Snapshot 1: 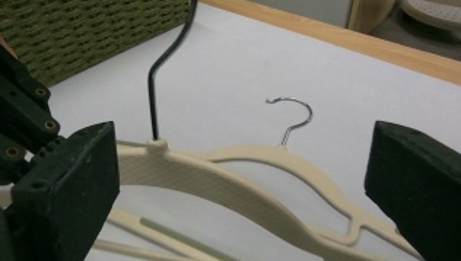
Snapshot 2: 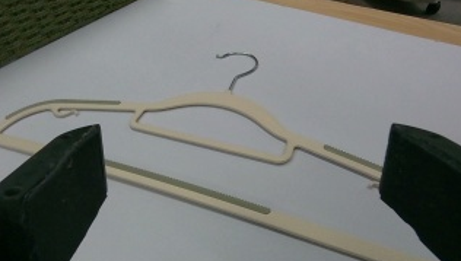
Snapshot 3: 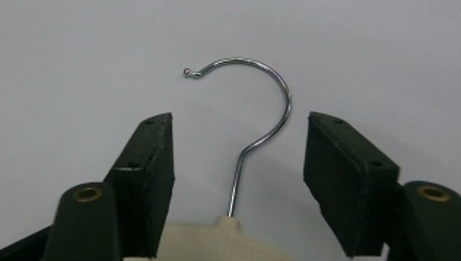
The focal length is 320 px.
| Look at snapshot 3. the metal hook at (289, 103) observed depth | 0.145 metres |
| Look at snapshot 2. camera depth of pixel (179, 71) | 0.360 metres |
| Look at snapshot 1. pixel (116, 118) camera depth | 0.338 metres |
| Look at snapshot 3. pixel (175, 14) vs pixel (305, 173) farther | pixel (175, 14) |
